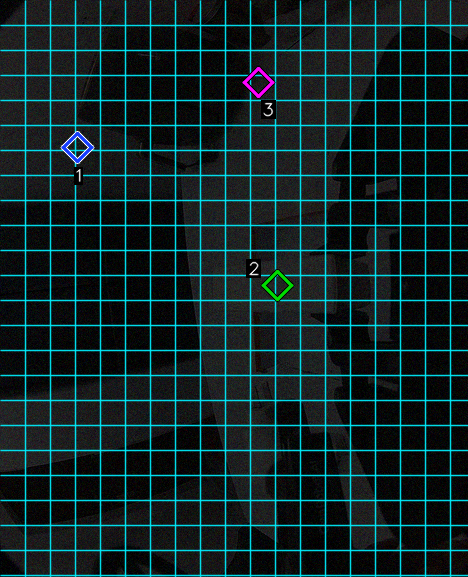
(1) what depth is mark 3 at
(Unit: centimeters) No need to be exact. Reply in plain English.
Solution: 41 centimetres from the camera.
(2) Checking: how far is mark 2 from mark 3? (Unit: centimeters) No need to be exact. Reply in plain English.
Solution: Best guess: 49 centimetres.
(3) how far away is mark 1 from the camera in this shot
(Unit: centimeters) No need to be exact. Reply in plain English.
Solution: The camera is 74 centimetres from mark 1.
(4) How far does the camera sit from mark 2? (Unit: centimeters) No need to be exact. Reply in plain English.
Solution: It's 11 centimetres away.
